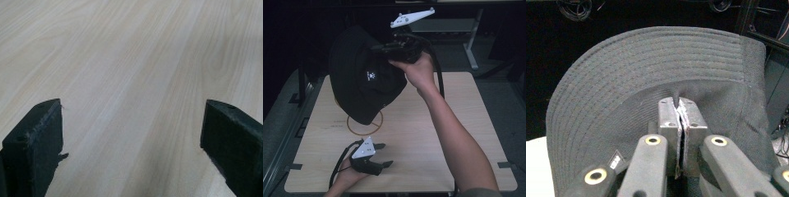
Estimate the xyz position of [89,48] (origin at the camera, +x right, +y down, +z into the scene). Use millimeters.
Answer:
(-44, -53, 238)

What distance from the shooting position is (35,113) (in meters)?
0.083

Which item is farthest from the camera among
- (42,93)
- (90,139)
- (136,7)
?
(136,7)

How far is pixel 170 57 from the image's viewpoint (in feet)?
0.766

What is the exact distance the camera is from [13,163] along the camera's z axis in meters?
0.066

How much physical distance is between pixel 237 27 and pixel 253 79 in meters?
0.087

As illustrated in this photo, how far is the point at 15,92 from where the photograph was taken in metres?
0.194

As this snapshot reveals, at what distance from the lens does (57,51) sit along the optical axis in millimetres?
233

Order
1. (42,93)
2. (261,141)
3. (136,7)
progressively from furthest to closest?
(136,7) → (42,93) → (261,141)

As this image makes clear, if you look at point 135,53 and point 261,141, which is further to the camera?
point 135,53

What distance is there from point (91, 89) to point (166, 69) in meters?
0.073

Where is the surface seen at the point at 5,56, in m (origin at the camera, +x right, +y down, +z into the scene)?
(-0.128, -0.043, 0.225)

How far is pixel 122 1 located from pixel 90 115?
0.620 ft

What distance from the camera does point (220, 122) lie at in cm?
9.1

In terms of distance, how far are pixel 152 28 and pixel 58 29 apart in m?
0.107

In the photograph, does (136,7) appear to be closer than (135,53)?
No

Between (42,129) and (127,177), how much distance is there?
9.1cm

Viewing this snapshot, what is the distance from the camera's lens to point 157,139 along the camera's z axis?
0.172 metres

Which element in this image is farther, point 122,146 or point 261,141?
point 122,146

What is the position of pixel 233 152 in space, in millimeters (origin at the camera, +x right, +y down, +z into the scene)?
(36, 19, 84)

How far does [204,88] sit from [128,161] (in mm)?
97

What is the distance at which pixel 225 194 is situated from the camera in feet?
0.488

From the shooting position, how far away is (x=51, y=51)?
0.232m
